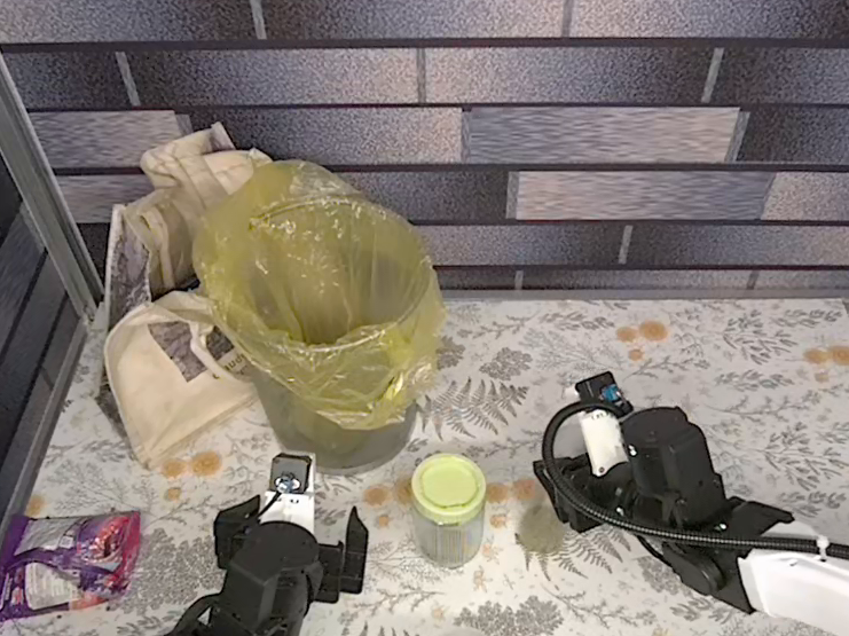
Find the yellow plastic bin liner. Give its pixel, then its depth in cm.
(321, 288), 102.2 cm
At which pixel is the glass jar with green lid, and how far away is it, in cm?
(451, 489), 87.3 cm
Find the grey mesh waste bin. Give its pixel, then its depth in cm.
(322, 442), 104.2 cm
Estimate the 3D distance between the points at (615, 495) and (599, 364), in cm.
41.2
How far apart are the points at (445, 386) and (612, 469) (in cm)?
38.4
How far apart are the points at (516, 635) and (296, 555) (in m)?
0.37
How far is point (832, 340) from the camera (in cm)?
118.7
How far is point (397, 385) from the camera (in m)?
0.87
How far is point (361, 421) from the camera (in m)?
0.91
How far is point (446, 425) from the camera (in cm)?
109.3
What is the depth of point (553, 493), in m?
0.81
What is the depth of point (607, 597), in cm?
94.0
